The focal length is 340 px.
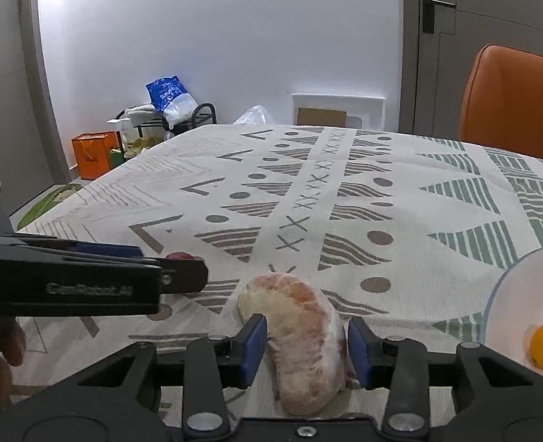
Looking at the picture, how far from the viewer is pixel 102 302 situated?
0.390 ft

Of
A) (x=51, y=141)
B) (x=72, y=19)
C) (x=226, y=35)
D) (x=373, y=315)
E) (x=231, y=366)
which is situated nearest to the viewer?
(x=231, y=366)

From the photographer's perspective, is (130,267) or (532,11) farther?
(532,11)

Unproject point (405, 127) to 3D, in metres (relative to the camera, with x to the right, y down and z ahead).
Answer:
(0.633, -0.461, 1.527)

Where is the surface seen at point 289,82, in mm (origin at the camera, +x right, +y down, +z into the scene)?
(77, -701, 1641)

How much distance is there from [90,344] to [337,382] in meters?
0.146

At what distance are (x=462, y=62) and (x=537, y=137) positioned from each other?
3.134 ft

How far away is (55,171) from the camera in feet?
7.708

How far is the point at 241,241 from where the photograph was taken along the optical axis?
24.3 centimetres

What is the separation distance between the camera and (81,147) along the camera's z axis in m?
2.233

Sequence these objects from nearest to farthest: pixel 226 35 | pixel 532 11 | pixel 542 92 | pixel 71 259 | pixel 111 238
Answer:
pixel 71 259
pixel 111 238
pixel 542 92
pixel 532 11
pixel 226 35

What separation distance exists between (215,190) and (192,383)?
268 millimetres

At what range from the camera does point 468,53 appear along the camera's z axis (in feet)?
4.037

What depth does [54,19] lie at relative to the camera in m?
1.872

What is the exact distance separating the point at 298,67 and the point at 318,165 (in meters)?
1.418

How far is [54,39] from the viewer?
1.950 m

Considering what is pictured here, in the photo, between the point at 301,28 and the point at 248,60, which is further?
the point at 248,60

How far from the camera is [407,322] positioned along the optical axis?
0.561 feet

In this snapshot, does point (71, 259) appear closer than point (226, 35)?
Yes

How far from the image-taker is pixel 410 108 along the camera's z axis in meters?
1.473

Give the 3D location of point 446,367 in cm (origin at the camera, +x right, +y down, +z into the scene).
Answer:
(4.6, 3.9, 7.8)

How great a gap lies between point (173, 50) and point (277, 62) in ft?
2.151

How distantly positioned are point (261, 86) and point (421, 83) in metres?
0.804
